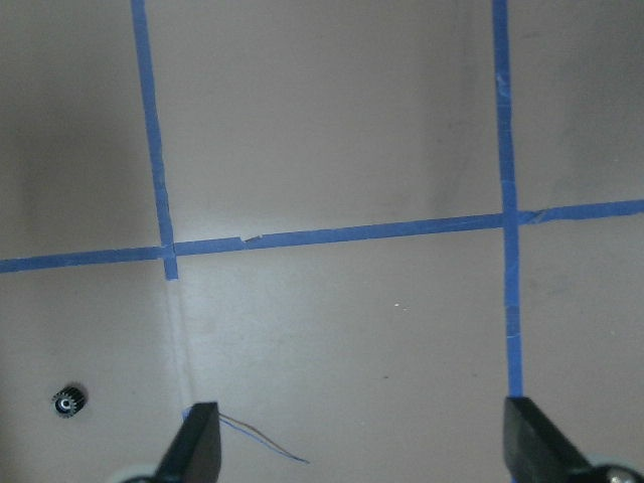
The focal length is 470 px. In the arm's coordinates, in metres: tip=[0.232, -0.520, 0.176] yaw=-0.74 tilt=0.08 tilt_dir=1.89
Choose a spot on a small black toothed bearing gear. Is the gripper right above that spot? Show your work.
Small black toothed bearing gear: at (67, 401)
Where the gripper would land: (359, 302)
Error right in the picture ≈ -0.230 m
Error up in the picture ≈ -0.076 m
Picture right, in the arm's axes = (cos(yaw), sin(yaw)) = (cos(-0.74), sin(-0.74)) = (0.738, -0.674)
Picture up, in the arm's axes = (-sin(yaw), cos(yaw)) = (0.674, 0.738)
Move = error right × picture right + error up × picture up = -0.230 × (0.738, -0.674) + (-0.076) × (0.674, 0.738) = (-0.221, 0.099) m
New position = tip + move = (0.232, -0.520) + (-0.221, 0.099) = (0.011, -0.421) m
Length of the move = √((-0.221)² + 0.099²) = 0.242 m
Lined up (within 0.02 m)? 0.242 ≥ 0.02, so no
